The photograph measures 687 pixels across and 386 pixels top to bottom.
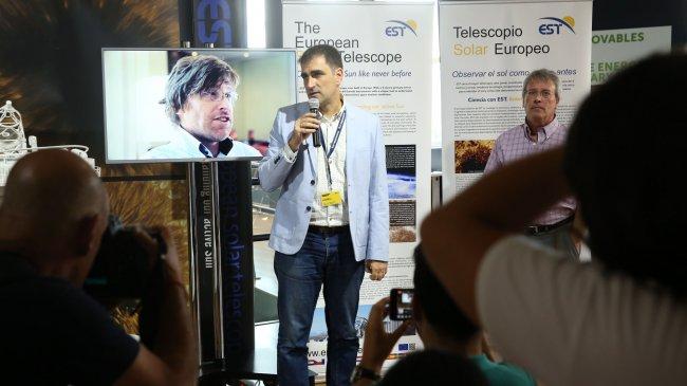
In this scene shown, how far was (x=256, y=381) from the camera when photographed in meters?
4.14

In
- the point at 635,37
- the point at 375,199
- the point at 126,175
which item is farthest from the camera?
the point at 635,37

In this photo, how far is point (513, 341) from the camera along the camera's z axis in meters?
0.83

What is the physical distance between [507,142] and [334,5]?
1310 mm

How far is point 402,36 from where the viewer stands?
4.74 m

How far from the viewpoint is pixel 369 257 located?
12.8 ft

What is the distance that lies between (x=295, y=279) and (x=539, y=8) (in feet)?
7.99

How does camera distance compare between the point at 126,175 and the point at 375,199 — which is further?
the point at 126,175

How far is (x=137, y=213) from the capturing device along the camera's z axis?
15.5 feet

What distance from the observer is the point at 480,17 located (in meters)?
4.98

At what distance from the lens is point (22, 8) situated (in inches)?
176

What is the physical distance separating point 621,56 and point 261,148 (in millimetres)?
3252

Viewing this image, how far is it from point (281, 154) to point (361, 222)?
1.65ft

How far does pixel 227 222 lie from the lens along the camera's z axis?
4.66 metres

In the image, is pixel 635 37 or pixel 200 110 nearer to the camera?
pixel 200 110

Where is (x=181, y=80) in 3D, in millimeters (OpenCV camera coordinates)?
(-828, -571, 4129)

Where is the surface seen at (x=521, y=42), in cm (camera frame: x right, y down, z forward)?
(111, -93, 503)

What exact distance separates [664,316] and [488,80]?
439cm

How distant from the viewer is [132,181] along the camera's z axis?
4695mm

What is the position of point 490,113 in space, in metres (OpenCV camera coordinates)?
(0.92, -0.49, 5.03)

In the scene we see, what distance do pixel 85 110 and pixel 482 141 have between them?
2.38 metres

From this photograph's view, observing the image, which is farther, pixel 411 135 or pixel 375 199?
pixel 411 135

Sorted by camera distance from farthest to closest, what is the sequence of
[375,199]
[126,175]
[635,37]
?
1. [635,37]
2. [126,175]
3. [375,199]
